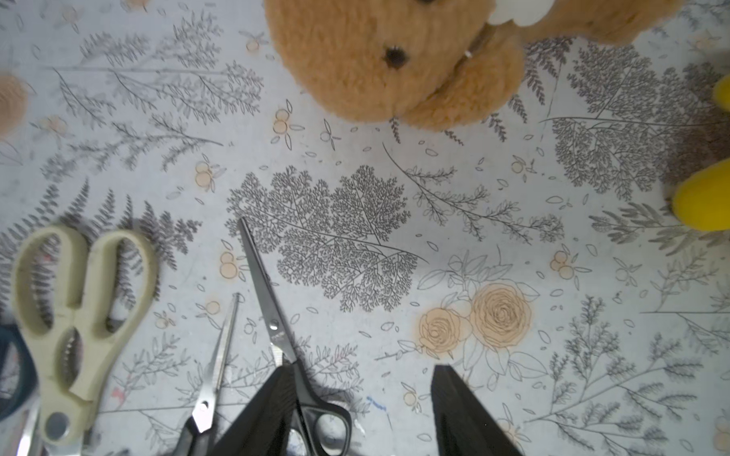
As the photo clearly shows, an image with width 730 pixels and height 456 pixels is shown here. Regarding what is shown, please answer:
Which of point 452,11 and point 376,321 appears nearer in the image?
point 452,11

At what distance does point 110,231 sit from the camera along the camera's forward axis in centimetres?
17.7

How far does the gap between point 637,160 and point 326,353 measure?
0.787 ft

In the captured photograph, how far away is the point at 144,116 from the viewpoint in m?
0.182

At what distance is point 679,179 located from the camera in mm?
184

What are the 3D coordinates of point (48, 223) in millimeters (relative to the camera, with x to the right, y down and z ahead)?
(-210, -3, 177)

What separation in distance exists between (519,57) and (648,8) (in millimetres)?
99

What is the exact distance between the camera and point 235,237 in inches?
6.95

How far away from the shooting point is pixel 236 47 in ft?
0.610

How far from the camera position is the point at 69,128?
0.180 metres

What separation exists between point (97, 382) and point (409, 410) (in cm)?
19.3

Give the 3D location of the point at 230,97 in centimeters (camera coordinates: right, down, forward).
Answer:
(-9.2, -8.3, 18.3)

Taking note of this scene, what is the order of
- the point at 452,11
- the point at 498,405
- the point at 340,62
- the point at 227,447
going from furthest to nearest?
the point at 498,405 > the point at 340,62 > the point at 452,11 > the point at 227,447

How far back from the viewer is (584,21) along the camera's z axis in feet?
0.545

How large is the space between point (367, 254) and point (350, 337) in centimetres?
5.1

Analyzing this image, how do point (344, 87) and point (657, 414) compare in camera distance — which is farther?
point (657, 414)

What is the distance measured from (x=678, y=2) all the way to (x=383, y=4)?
19.0 cm

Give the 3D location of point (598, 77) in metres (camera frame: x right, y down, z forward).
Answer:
(0.162, -0.097, 0.187)

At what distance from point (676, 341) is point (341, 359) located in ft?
0.709

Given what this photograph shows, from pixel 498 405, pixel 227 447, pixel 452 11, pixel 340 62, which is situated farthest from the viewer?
pixel 498 405

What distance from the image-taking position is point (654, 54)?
18.9 centimetres

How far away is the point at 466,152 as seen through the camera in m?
0.183

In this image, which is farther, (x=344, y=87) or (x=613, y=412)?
(x=613, y=412)
